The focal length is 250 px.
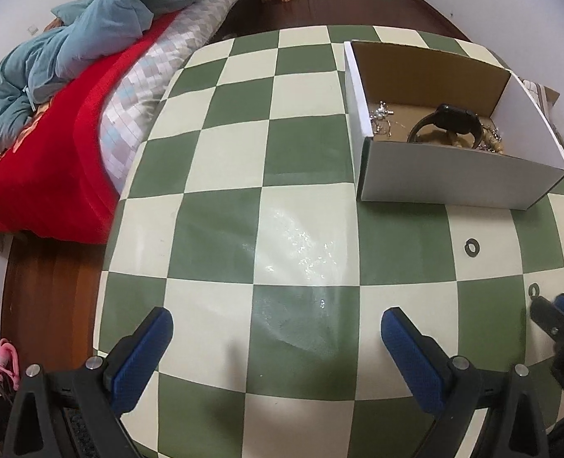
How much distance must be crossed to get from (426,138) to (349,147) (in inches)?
3.04

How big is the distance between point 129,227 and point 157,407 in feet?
0.566

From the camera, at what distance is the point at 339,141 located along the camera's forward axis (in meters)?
0.214

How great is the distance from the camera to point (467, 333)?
0.136 meters

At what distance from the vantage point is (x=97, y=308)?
0.194 m

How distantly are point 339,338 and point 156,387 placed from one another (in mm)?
152

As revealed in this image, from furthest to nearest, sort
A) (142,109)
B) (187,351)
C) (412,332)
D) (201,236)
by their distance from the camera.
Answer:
(142,109)
(201,236)
(187,351)
(412,332)

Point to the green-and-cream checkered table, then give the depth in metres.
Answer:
(274, 243), 0.189 metres

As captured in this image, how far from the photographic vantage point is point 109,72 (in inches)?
12.11

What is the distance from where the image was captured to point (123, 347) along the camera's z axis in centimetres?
7.2

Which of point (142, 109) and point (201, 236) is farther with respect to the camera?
point (142, 109)

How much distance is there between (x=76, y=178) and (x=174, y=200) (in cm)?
28.5

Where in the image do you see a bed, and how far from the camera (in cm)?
[79,119], 26.7 cm

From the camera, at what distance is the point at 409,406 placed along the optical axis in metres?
0.126

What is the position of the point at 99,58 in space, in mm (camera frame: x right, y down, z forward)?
(-395, -377, 349)

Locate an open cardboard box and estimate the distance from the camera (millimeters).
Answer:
(447,179), 142 millimeters

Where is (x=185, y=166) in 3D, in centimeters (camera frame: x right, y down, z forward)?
(-9.6, -6.3, 23.6)

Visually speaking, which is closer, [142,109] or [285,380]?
[285,380]

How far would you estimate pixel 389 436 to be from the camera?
0.120 metres

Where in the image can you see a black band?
(449,122)

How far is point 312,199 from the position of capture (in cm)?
19.7
